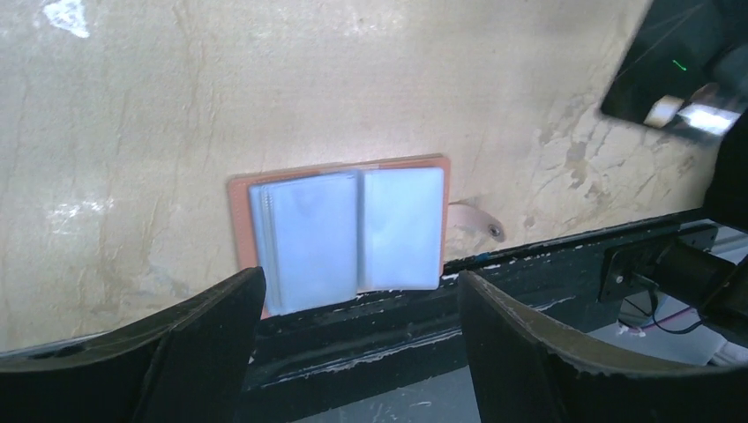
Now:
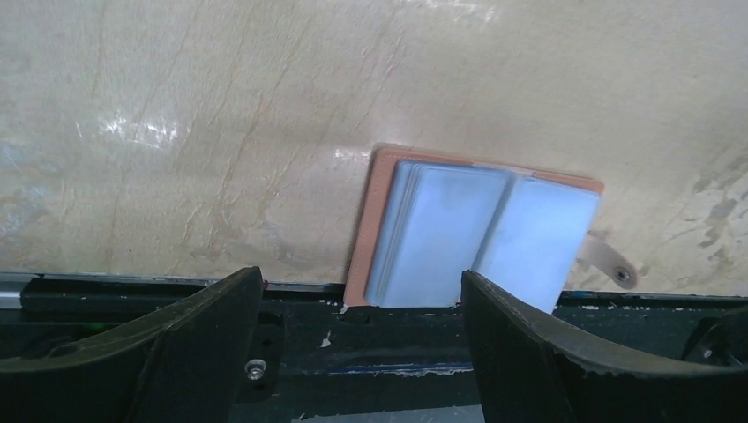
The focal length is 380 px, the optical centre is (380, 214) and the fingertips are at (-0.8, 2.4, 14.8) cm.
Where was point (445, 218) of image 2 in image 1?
[310, 224]
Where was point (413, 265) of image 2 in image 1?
[297, 272]
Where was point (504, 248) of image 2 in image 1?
[377, 236]
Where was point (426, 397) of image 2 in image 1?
[365, 386]
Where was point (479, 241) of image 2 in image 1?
[354, 236]
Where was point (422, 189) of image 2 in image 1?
[275, 206]
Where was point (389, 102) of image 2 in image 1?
[224, 141]
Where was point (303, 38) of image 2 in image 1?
[126, 109]
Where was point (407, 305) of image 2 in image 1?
[306, 307]
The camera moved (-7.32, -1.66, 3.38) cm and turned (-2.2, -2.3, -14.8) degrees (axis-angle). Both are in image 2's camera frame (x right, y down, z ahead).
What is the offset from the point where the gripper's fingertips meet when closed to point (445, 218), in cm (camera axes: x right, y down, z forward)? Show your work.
Same point in image 1: (310, 224)
Lens distortion: small
Corrected for the turn = (310, 224) rotated by (2.2, 2.3, 14.8) degrees = (327, 193)
Disparity in x = 327 − 445 = -118 px
Pixels from centre = 327 − 380 = -53 px
Depth = (focal length × move right − pixels from centre × move ahead) / disparity = (380 × (-7.32) − (-53) × 3.38) / (-118) = (-2781.6 − (-179.14)) / (-118) = -2602.46 / (-118) = 22.1 cm
Right of the camera = (x − centre x) × depth / focal length = (445 − 380) × 22.1 / 380 = 3.8 cm
Down from the camera = (y − centre y) × depth / focal length = (218 − 214) × 22.1 / 380 = 0.2 cm
Offset = (right, down, depth) − fingertips = (3.8, 0.2, 22.1) − (-0.8, 2.4, 14.8) = (4.6, -2.2, 7.3) cm
Between the fingers? no
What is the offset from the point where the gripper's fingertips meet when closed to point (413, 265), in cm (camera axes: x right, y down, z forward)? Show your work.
Same point in image 1: (297, 272)
Lens distortion: small
Corrected for the turn = (297, 272) rotated by (2.2, 2.3, 14.8) degrees = (303, 236)
Disparity in x = 303 − 413 = -110 px
Pixels from centre = 303 − 380 = -77 px
Depth = (focal length × move right − pixels from centre × move ahead) / disparity = (380 × (-7.32) − (-77) × 3.38) / (-110) = (-2781.6 − (-260.26)) / (-110) = -2521.34 / (-110) = 22.9 cm
Right of the camera = (x − centre x) × depth / focal length = (413 − 380) × 22.9 / 380 = 2.0 cm
Down from the camera = (y − centre y) × depth / focal length = (265 − 214) × 22.9 / 380 = 3.1 cm
Offset = (right, down, depth) − fingertips = (2.0, 3.1, 22.9) − (-0.8, 2.4, 14.8) = (2.8, 0.7, 8.1) cm
Between the fingers? no
